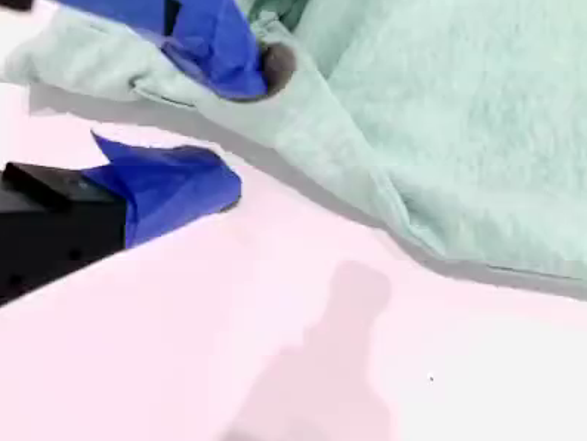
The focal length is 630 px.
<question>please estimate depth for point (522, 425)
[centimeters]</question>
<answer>About 12.2 centimeters</answer>
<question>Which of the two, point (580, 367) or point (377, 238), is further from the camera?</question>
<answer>Point (377, 238)</answer>
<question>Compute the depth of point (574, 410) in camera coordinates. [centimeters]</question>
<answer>About 11.9 centimeters</answer>
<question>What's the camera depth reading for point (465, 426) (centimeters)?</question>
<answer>About 12.7 centimeters</answer>
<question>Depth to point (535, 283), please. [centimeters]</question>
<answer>About 12.8 centimeters</answer>
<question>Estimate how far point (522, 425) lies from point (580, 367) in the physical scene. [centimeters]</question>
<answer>About 1.6 centimeters</answer>
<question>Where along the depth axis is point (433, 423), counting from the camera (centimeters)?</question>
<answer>About 13.0 centimeters</answer>
